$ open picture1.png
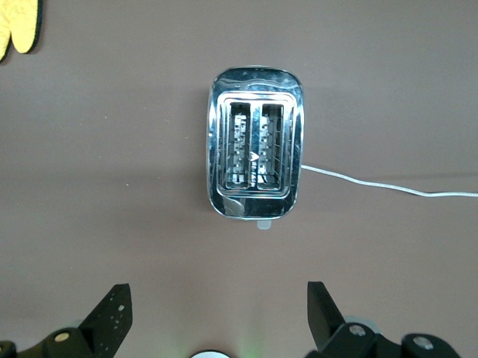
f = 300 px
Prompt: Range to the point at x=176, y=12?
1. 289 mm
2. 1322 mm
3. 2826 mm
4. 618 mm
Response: 4.

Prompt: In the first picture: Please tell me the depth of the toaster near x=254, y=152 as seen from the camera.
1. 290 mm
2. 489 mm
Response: 2.

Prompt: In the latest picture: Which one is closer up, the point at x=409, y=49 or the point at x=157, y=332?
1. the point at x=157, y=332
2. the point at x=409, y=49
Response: 2.

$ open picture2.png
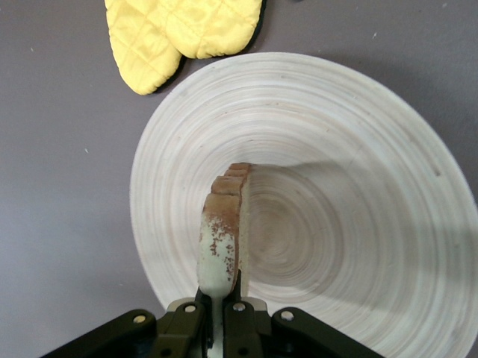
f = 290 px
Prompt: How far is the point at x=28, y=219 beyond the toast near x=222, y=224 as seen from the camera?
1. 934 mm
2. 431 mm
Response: 2.

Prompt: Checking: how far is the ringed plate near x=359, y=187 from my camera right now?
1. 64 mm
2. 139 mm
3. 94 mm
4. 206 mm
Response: 4.

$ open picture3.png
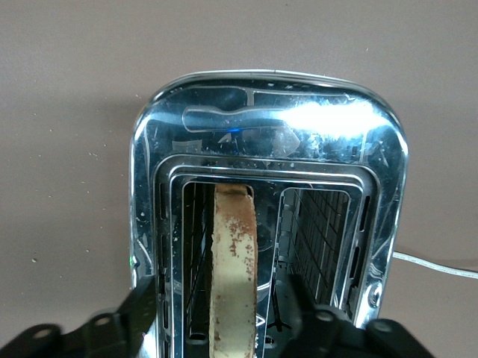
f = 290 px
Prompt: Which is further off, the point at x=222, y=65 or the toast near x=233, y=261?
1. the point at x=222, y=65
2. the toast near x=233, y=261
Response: 1.

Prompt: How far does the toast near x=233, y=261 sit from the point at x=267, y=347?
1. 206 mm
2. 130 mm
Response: 2.

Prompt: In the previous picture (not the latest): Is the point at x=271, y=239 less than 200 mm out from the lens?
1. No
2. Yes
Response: 1.

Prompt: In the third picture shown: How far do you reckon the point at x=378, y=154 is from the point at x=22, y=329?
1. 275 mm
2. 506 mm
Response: 2.

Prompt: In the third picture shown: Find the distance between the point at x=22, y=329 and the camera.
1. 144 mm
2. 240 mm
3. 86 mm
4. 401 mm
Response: 4.

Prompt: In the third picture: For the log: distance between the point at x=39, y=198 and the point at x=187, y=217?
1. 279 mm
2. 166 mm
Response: 1.

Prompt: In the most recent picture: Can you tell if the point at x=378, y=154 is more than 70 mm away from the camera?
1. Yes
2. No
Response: 1.

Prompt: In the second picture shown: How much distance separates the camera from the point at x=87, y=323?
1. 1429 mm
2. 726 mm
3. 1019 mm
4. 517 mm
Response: 4.

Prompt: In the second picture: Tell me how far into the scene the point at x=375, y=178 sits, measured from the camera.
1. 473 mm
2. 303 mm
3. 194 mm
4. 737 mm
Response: 3.

